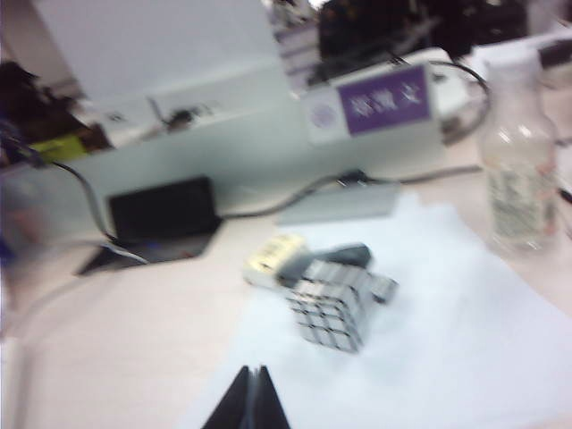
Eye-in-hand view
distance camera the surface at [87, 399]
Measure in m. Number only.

0.440

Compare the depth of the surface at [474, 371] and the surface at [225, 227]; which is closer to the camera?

surface at [474, 371]

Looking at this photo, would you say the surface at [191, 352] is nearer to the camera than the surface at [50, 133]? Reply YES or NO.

YES.

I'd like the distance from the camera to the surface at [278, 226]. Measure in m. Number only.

0.634

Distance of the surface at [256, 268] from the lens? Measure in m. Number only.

0.500

